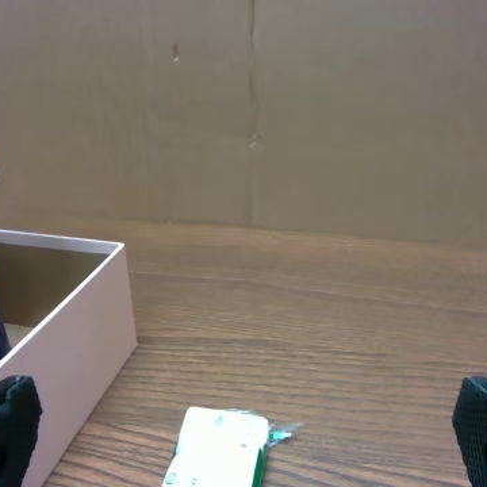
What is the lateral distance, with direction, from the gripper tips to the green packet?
9 mm to the left

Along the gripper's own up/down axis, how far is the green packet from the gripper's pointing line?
160 mm down

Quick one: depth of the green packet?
About 281 mm

